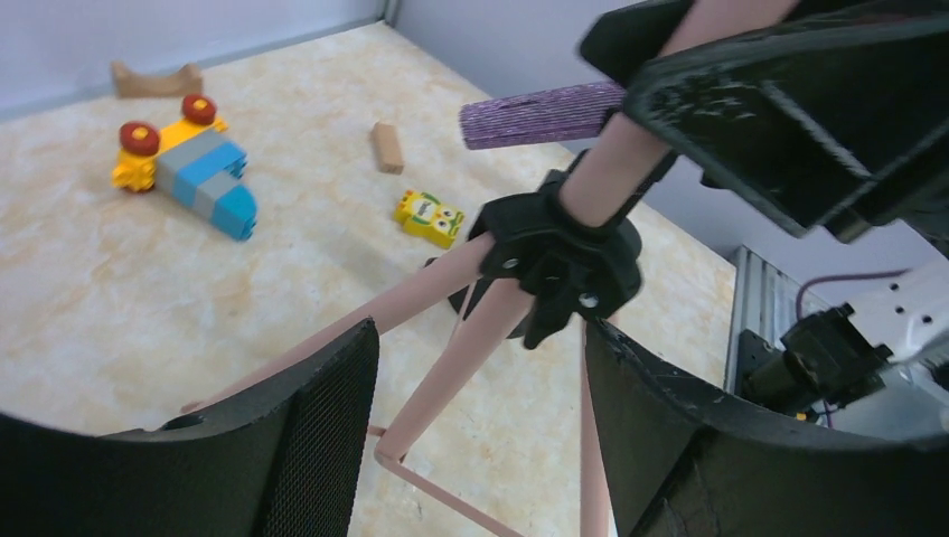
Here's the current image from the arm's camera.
The remaining forward travel before the fingers are even with the black tripod hub seen at (556, 253) is 2.4 centimetres.
To line up with the black tripod hub seen at (556, 253), the gripper must shift right.
